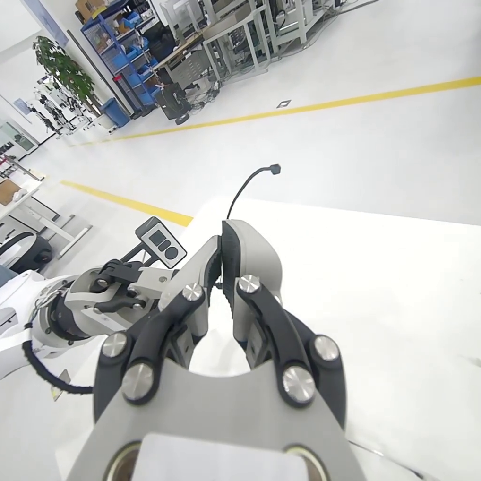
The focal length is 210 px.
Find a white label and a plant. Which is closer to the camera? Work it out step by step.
White label: pixel (174, 467), depth: about 4.4 cm
Plant: pixel (60, 66), depth: about 394.5 cm
Compare the depths: 4.4 < 394.5
Answer: white label
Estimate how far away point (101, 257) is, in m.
1.90
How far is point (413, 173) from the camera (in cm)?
113.9
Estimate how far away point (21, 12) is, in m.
4.31
